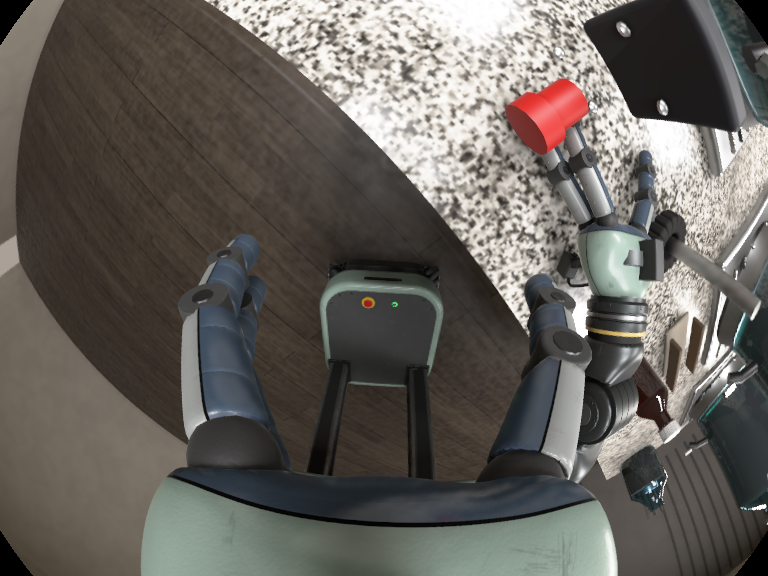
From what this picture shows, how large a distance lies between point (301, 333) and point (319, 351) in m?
0.154

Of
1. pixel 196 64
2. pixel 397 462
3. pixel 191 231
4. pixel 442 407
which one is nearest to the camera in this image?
pixel 196 64

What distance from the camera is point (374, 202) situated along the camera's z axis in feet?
3.526

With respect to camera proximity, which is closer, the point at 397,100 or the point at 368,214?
the point at 397,100

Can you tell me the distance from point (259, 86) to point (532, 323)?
1240 mm

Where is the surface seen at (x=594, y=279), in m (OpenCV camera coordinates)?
(0.164, -0.007, 0.170)

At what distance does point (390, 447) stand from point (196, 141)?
8.234 ft

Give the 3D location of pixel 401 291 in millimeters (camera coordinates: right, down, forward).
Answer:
(63, 13, 980)

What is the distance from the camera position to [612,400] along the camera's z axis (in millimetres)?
148

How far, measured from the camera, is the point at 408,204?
3.521 feet

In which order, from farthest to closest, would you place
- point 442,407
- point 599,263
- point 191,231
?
point 442,407 → point 191,231 → point 599,263

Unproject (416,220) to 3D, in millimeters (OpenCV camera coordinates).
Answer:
(135, -280, 1106)

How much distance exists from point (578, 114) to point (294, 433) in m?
2.523

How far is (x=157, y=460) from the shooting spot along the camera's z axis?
2179 mm

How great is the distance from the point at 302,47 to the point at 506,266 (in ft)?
0.935

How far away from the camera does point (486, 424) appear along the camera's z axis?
1.863 m

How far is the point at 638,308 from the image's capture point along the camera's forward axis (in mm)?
145

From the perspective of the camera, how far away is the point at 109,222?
1109 millimetres

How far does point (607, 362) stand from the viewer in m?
0.155

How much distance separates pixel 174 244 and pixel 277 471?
1.644m

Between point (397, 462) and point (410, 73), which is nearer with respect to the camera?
point (410, 73)

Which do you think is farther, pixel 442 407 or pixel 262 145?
pixel 442 407

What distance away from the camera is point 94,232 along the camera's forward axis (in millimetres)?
1140
